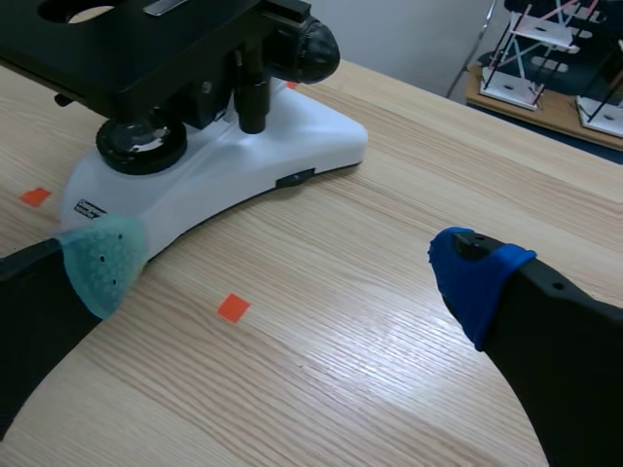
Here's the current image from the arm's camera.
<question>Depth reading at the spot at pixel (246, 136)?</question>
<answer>Around 0.334 metres.</answer>
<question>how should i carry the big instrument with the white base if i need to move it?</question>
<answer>two hands, keep it upright, support the base</answer>
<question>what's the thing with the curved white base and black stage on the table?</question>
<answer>a microscope</answer>
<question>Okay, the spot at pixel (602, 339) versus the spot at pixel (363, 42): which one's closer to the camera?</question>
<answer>The spot at pixel (602, 339).</answer>
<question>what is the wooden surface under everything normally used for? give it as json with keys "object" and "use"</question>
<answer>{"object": "table", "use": "holding things up while you work on them"}</answer>
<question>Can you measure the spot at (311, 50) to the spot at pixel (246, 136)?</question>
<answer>Around 0.091 metres.</answer>
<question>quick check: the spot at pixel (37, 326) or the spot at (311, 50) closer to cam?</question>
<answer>The spot at pixel (37, 326).</answer>
